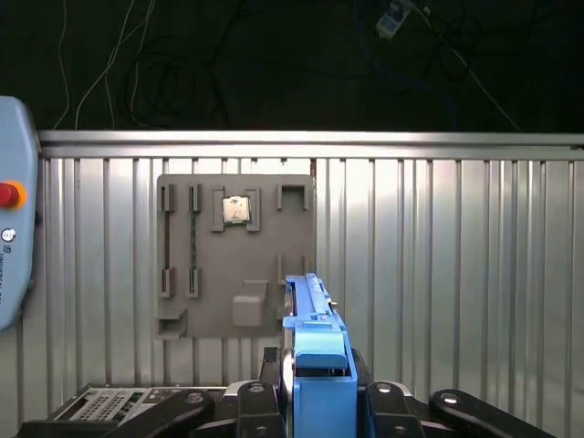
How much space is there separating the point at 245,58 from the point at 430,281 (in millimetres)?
1100

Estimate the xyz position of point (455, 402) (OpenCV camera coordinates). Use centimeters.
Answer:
(4.6, 5.1, 10.1)

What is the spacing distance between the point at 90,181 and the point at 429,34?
128.3cm

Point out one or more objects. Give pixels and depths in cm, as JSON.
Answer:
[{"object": "disk", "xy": [309, 306], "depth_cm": 16.9}, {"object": "teach pendant", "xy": [11, 229], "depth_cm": 44.2}, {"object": "slatted table", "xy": [438, 256], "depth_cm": 48.6}]

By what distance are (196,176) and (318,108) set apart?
0.93 metres

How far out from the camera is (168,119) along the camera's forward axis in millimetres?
1292

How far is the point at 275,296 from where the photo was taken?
0.48m

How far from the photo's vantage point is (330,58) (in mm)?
1292

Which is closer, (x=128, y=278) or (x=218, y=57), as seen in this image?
(x=128, y=278)

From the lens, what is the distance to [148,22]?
1283mm

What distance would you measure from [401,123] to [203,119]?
719 millimetres

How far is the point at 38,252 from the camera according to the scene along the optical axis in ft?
1.56

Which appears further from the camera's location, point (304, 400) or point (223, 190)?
point (223, 190)

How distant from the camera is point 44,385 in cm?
48.1

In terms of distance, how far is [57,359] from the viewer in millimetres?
481

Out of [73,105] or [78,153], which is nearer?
[78,153]

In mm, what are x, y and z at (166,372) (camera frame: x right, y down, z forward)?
(-169, 201, 484)

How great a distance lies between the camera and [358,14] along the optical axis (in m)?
1.29
